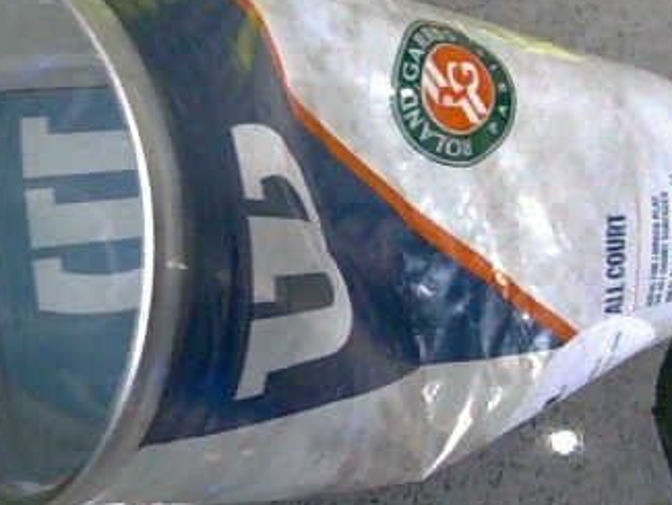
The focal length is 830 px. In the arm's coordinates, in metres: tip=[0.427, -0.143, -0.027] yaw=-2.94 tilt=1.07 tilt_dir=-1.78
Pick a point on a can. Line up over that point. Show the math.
Can: at (249, 228)
Spot straight below the gripper: (245, 387)
Offset right in the picture ≈ -0.004 m
Offset up in the picture ≈ 0.020 m
Picture right, in the arm's axes = (cos(yaw), sin(yaw)) = (cos(-2.94), sin(-2.94)) = (-0.980, -0.200)
Picture up, in the arm's axes = (-sin(yaw), cos(yaw)) = (0.200, -0.980)
Move = offset right × picture right + offset up × picture up = -0.004 × (-0.980, -0.200) + 0.020 × (0.200, -0.980) = (0.008, -0.019) m
Target = tip + move = (0.427, -0.143) + (0.008, -0.019) = (0.435, -0.162) m
Length of the move = √(0.008² + (-0.019)²) = 0.021 m
Already lined up (within 0.02 m)? 0.021 ≥ 0.02, so no
